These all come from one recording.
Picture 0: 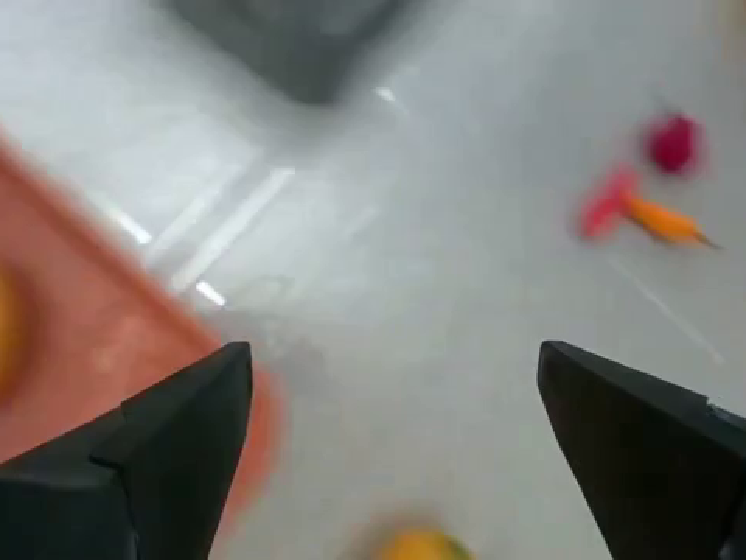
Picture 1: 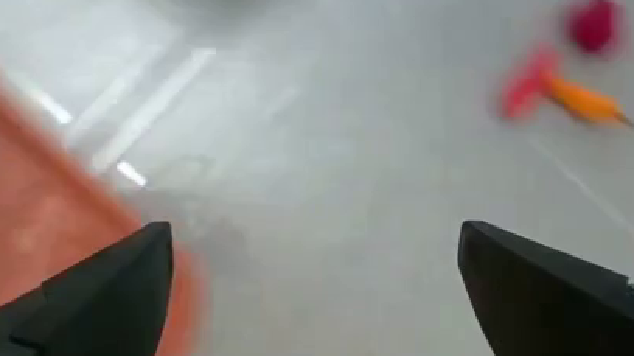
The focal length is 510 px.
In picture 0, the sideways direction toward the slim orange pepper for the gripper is right.
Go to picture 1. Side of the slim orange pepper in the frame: right.
